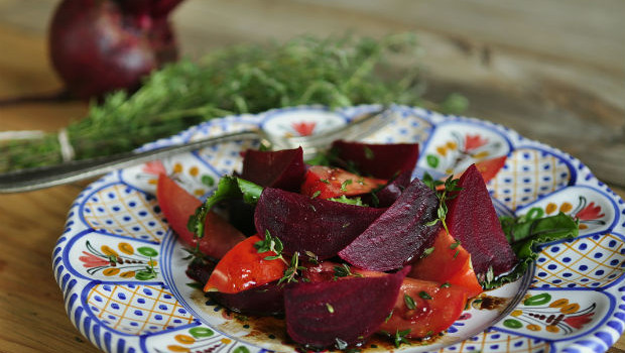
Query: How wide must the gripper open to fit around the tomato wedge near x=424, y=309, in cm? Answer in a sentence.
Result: The tomato wedge near x=424, y=309 is approximately 2.5 centimetres in width.
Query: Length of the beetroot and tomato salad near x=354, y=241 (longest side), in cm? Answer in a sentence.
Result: The estimate for the length of the beetroot and tomato salad near x=354, y=241 is 17.8 centimetres.
